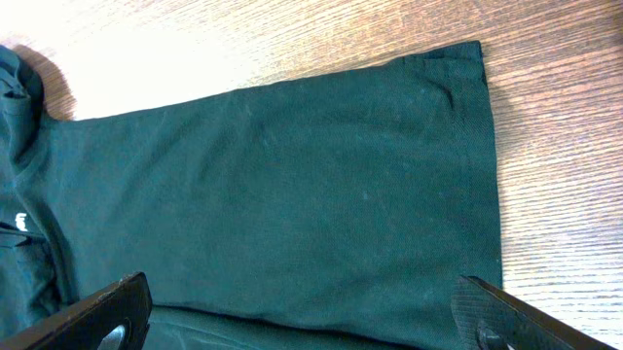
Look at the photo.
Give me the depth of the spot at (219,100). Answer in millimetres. The spot at (219,100) sits about 242 millimetres away.
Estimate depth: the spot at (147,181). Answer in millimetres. It's about 267 millimetres away.
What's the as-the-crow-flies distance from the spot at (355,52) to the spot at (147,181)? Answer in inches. Just about 7.8 inches.
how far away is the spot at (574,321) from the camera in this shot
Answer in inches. About 6.5 inches from the camera.
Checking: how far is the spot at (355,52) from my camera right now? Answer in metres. It's about 0.206 metres away.
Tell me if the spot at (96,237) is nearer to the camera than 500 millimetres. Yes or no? Yes
